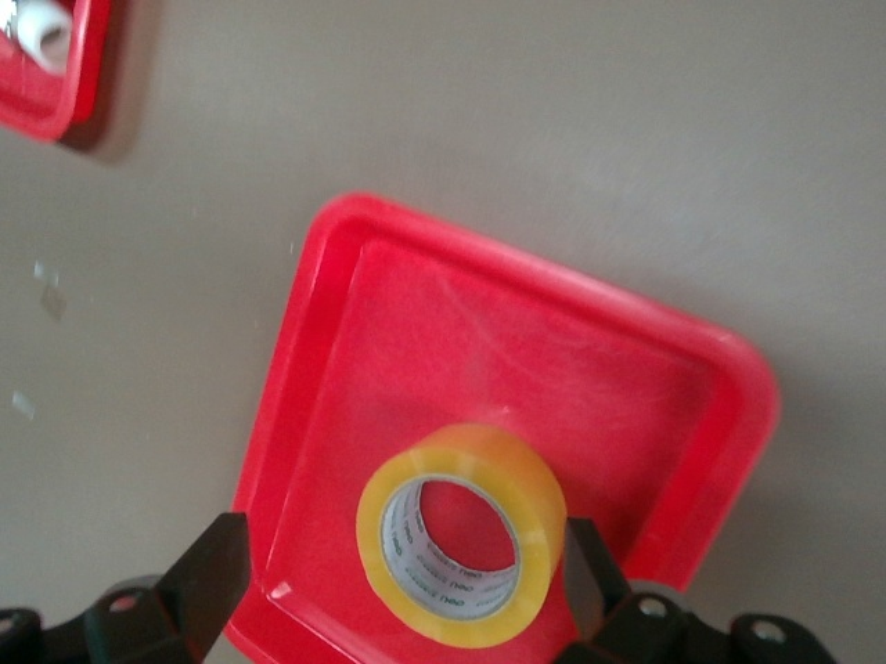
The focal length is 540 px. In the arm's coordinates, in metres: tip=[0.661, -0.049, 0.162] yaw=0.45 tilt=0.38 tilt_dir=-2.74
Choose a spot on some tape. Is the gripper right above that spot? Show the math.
Tape: pixel (478, 458)
Where the gripper would land: (526, 410)
Offset right in the image ≈ -0.015 m
Offset up in the image ≈ -0.015 m
Image right, in the arm's axes = (cos(yaw), sin(yaw)) = (cos(0.45), sin(0.45)) = (0.900, 0.435)
Image up, in the arm's axes = (-sin(yaw), cos(yaw)) = (-0.435, 0.900)
Move = offset right * image right + offset up * image up = -0.015 * (0.900, 0.435) + (-0.015) * (-0.435, 0.900) = (-0.007, -0.020) m
New position = tip + move = (0.661, -0.049) + (-0.007, -0.020) = (0.654, -0.069) m
Length of the move = sqrt((-0.007)^2 + (-0.020)^2) = 0.021 m
Lined up (within 0.02 m)? 0.021 >= 0.02, so no
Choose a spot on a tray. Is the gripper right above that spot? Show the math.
Tray: pixel (457, 334)
Where the gripper would land: (526, 410)
Offset right in the image ≈ -0.042 m
Offset up in the image ≈ 0.045 m
Image right, in the arm's axes = (cos(yaw), sin(yaw)) = (cos(0.45), sin(0.45)) = (0.900, 0.435)
Image up, in the arm's axes = (-sin(yaw), cos(yaw)) = (-0.435, 0.900)
Move = offset right * image right + offset up * image up = -0.042 * (0.900, 0.435) + 0.045 * (-0.435, 0.900) = (-0.057, 0.022) m
New position = tip + move = (0.661, -0.049) + (-0.057, 0.022) = (0.604, -0.027) m
Length of the move = sqrt((-0.057)^2 + 0.022^2) = 0.061 m
Lined up (within 0.02 m)? 0.061 >= 0.02, so no
